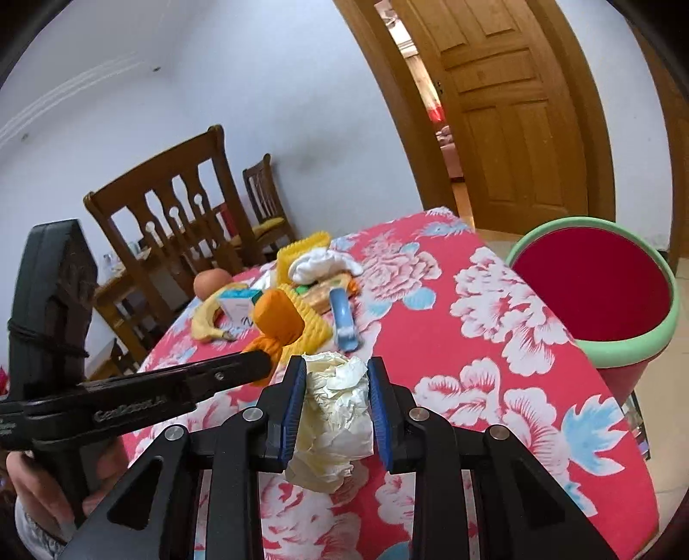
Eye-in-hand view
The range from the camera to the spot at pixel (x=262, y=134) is 158.2 cm.
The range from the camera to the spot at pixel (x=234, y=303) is 31.3 cm.
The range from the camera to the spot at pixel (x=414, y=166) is 114.2 cm.
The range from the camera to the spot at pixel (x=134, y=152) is 167.6 cm.
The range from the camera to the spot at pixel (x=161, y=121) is 176.8 cm.
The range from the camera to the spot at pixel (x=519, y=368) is 14.0 cm.
